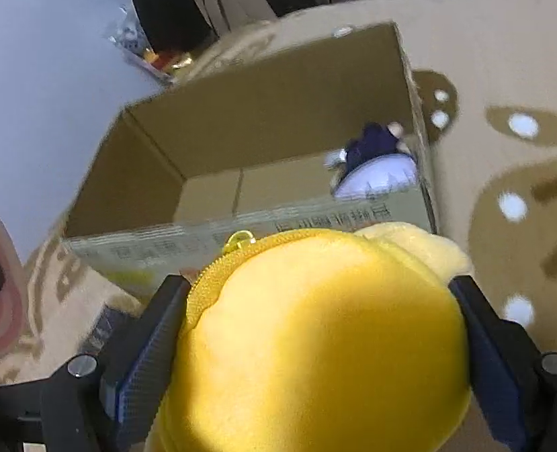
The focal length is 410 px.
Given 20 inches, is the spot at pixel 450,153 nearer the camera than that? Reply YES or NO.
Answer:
YES
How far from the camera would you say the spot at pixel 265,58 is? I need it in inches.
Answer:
11.1 inches
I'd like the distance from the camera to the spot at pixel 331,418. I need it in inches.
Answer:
3.4 inches
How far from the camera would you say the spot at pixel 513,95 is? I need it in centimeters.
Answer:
30.6 centimeters
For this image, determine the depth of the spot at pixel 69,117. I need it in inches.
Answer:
45.8 inches
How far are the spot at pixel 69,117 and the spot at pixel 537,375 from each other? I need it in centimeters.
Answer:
135.6 centimeters
